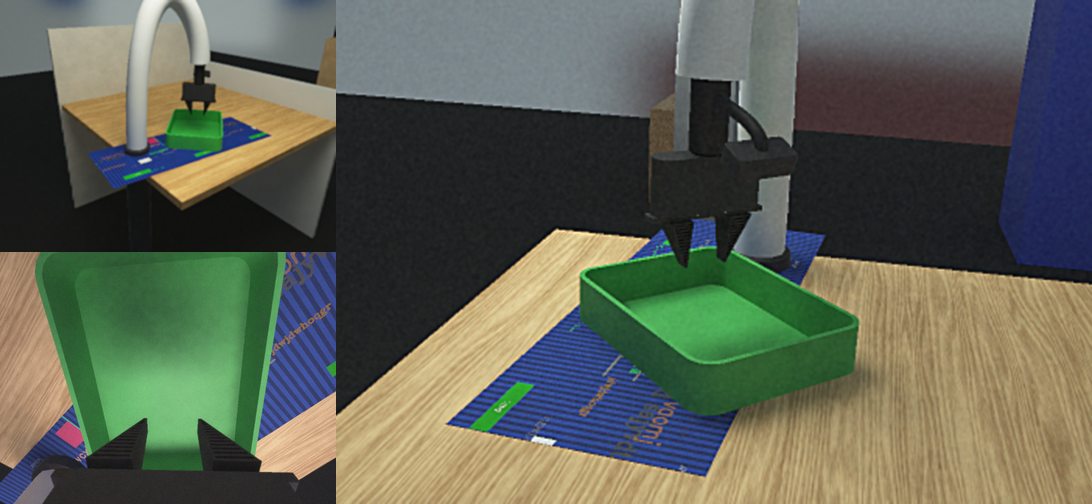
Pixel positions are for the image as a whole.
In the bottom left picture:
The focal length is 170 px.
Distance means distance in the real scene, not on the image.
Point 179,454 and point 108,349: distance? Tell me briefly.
Roughly 19 centimeters.
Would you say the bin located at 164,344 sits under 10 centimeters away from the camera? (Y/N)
N
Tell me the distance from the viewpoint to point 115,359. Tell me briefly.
The camera is 22 centimeters from point 115,359.
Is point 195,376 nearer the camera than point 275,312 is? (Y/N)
N
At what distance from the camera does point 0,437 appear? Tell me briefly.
I'd estimate 27 centimeters.
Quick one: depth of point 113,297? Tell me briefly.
Around 19 centimeters.
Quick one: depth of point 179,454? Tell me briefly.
About 27 centimeters from the camera.
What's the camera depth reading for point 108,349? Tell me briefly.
Depth: 21 centimeters.
